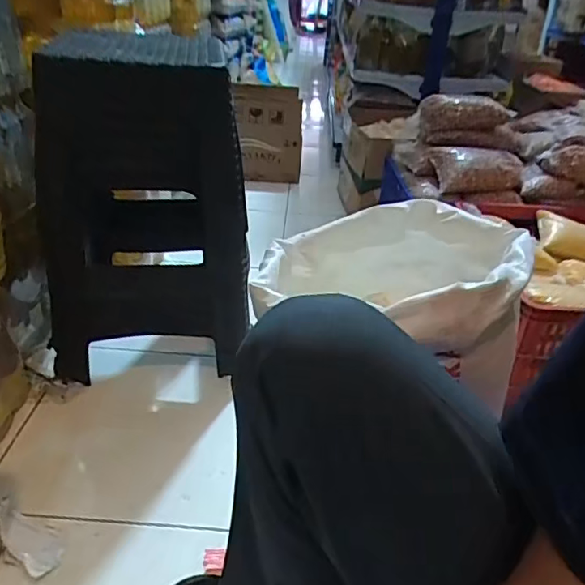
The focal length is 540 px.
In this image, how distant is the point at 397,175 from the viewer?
1.48 meters

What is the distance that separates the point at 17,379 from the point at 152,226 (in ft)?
1.55

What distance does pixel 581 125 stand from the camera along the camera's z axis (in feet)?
4.41

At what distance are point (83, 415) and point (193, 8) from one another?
226.5 centimetres

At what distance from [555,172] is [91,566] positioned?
122.6 cm

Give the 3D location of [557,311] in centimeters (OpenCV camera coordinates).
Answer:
(43.9, 3.2, 90.2)

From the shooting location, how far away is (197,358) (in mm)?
1125

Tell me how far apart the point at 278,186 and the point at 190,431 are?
1319 millimetres

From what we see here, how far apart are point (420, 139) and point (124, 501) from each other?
3.572 ft

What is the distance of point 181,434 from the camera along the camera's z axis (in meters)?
1.00

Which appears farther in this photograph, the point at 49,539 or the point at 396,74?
the point at 396,74

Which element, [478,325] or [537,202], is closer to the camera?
[478,325]

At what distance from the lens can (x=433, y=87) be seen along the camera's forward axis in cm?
191.9

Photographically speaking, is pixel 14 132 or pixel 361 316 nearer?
pixel 361 316

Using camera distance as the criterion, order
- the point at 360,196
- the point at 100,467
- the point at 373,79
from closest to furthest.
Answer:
the point at 100,467 → the point at 360,196 → the point at 373,79

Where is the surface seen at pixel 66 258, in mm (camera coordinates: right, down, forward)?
(-371, -56, 892)

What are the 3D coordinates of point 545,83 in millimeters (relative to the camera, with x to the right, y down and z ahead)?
(1164, -959, 2504)

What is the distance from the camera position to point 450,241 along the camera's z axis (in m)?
0.77

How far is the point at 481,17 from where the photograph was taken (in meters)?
1.80

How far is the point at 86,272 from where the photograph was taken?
905 mm

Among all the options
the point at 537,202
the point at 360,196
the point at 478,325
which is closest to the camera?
the point at 478,325

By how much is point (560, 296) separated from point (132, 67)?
0.77 metres

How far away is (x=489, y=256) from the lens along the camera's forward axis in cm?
74.0
